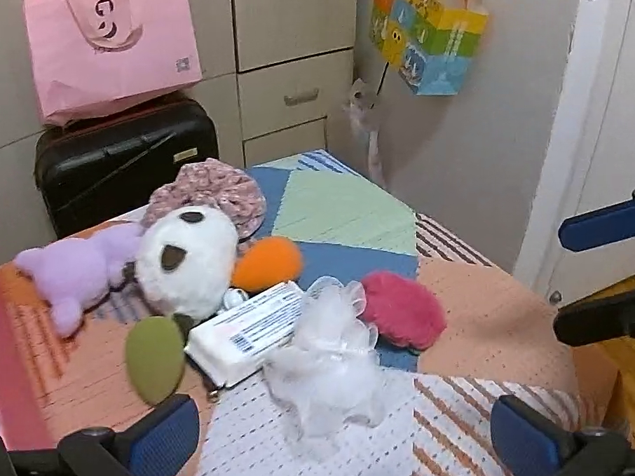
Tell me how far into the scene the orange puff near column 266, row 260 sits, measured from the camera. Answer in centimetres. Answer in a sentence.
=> The orange puff near column 266, row 260 lies at roughly 36.4 cm from the camera.
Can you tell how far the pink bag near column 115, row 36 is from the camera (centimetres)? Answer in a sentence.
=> The pink bag near column 115, row 36 has a depth from the camera of 81.0 cm.
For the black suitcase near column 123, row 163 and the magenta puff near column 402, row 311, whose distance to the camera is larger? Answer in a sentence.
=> Between the magenta puff near column 402, row 311 and the black suitcase near column 123, row 163, the one that lies farther from the camera is the black suitcase.
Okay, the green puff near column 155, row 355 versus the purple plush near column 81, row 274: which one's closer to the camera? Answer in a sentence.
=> In the depth comparison of the green puff near column 155, row 355 and the purple plush near column 81, row 274, the closer one is the green puff.
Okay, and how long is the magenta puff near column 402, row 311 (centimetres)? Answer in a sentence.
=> Lengthwise, the magenta puff near column 402, row 311 comes in at around 6.3 cm.
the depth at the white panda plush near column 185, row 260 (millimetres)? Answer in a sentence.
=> The range from the camera to the white panda plush near column 185, row 260 is 331 mm.
